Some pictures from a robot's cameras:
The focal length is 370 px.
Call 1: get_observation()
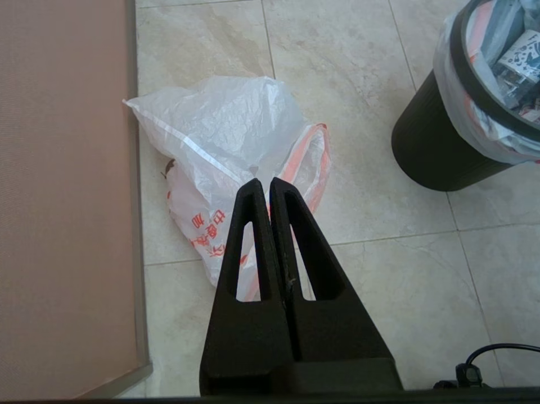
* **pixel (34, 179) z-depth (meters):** 0.347
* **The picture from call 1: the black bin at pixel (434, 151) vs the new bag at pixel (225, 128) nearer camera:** new bag
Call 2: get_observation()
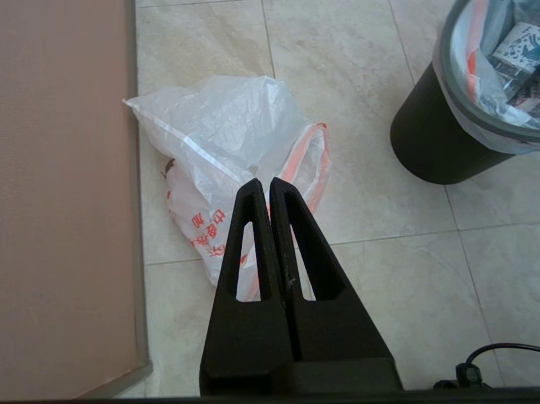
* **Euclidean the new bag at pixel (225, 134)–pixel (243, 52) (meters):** 0.360
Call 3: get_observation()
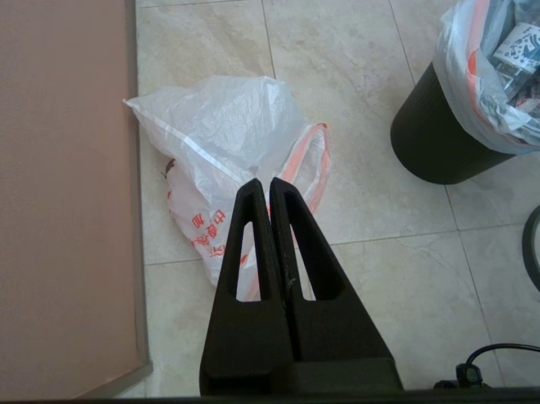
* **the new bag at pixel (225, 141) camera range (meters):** 0.567
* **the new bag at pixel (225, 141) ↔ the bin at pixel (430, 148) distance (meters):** 0.377
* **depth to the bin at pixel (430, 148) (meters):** 0.691
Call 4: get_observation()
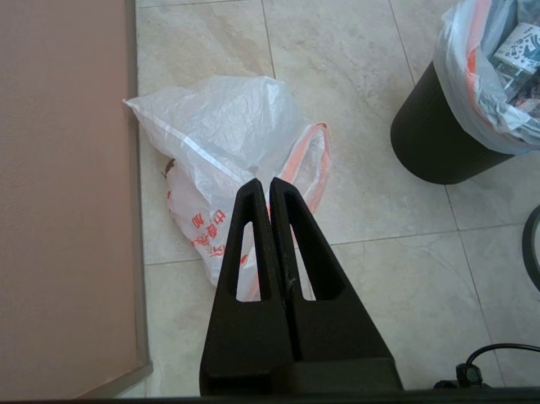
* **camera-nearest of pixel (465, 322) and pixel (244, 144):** pixel (244, 144)
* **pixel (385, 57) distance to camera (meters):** 0.877
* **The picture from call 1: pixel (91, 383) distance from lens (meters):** 0.412
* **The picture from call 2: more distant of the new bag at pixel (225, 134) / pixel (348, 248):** pixel (348, 248)
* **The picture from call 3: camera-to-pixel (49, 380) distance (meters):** 0.337
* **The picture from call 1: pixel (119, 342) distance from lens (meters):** 0.490
